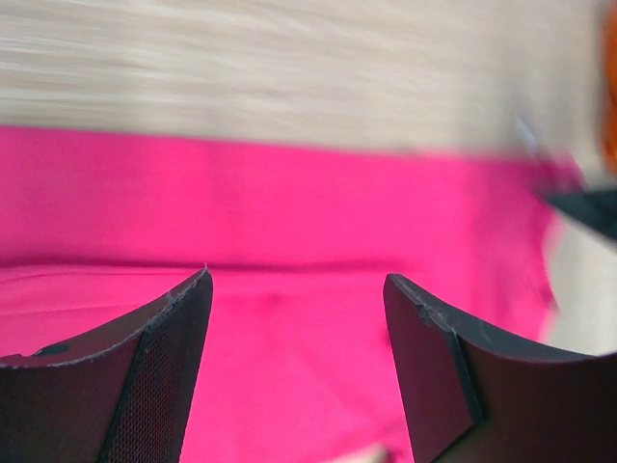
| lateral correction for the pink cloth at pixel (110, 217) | left |
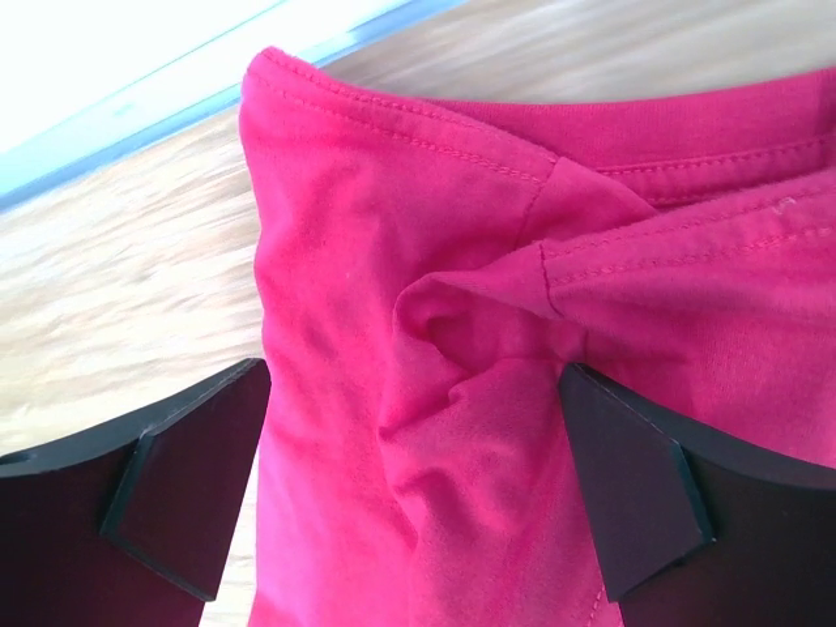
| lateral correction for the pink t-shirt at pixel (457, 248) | right |
